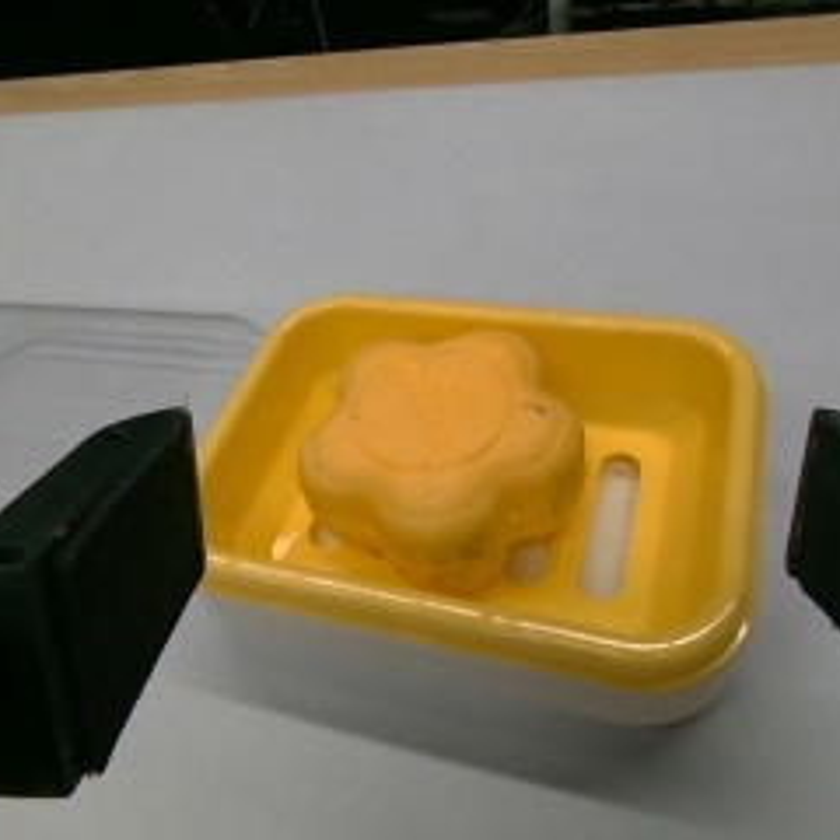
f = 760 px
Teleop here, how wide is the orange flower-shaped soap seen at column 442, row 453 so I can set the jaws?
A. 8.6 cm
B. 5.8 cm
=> B
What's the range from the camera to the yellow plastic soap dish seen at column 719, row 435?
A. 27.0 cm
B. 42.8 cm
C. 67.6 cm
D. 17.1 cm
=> D
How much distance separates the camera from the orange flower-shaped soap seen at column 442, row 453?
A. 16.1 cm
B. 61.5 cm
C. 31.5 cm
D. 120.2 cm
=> A
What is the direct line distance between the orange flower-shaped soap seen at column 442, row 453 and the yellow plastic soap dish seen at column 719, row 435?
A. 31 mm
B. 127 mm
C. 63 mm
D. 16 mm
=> C
